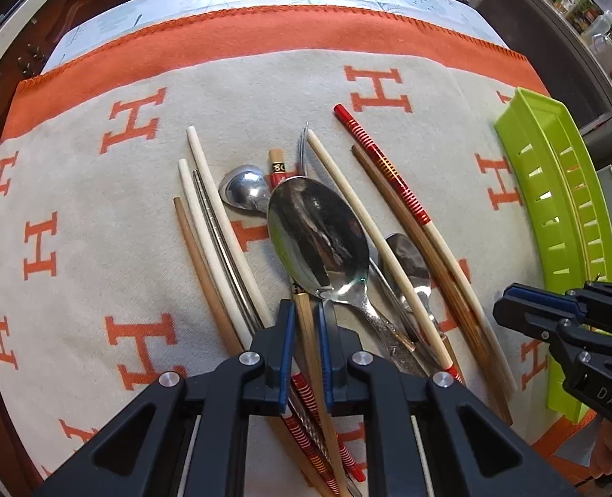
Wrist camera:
- distance from camera to the point at column 265, row 177 (mm): 131
- more distant: the point at column 151, row 153 or the point at column 461, row 64: point at column 461, row 64
- farther from lens, the point at column 478, row 158 or the point at column 185, row 286: point at column 478, row 158
- the point at column 330, row 74 depth estimate (mm): 149
